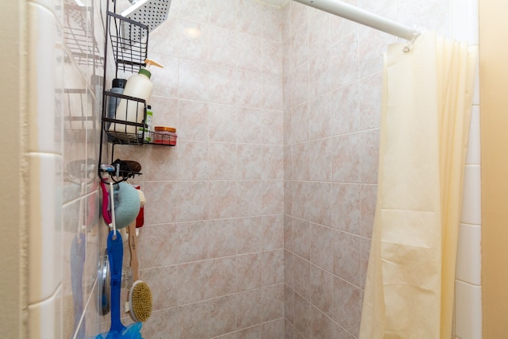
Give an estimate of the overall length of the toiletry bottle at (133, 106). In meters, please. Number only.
0.264
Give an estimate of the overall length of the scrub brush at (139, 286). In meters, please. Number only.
0.314
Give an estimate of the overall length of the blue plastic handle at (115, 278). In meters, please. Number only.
0.265
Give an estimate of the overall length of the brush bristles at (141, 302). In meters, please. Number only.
0.123
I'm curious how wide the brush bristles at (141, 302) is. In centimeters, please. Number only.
6.0
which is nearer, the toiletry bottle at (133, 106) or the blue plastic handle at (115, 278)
blue plastic handle
